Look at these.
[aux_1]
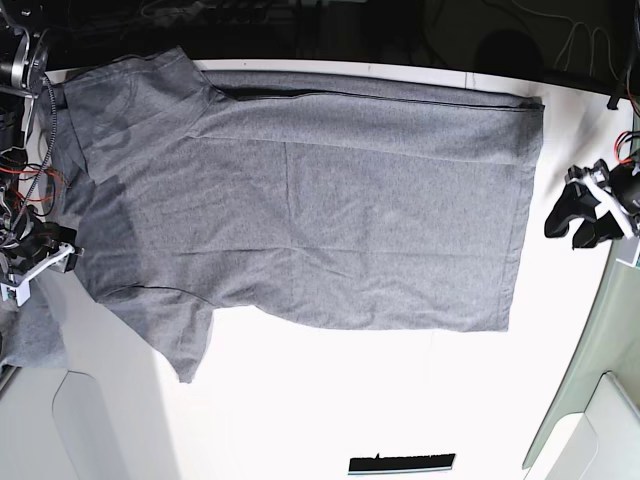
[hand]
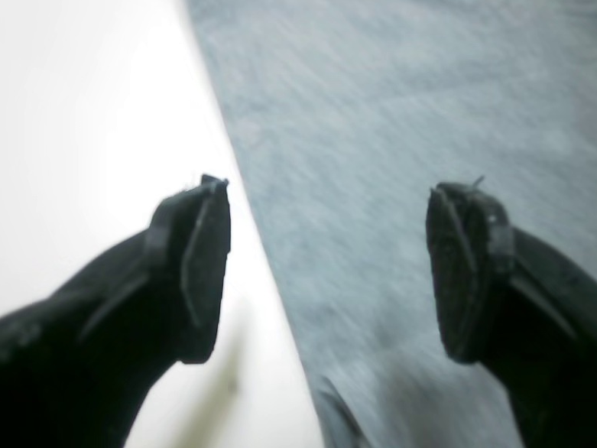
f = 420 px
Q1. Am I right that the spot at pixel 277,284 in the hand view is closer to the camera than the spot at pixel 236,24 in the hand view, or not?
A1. yes

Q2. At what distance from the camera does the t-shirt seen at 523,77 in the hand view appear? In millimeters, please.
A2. 271 millimetres or so.

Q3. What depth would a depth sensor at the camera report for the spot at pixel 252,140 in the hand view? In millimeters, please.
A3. It's 245 millimetres away.

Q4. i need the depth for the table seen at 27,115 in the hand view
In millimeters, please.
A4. That's 235 millimetres.

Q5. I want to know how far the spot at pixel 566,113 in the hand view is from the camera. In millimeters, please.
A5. About 267 millimetres.

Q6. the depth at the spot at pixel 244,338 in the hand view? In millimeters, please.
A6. Maybe 218 millimetres.

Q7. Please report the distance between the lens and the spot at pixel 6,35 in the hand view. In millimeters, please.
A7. The depth is 245 millimetres.

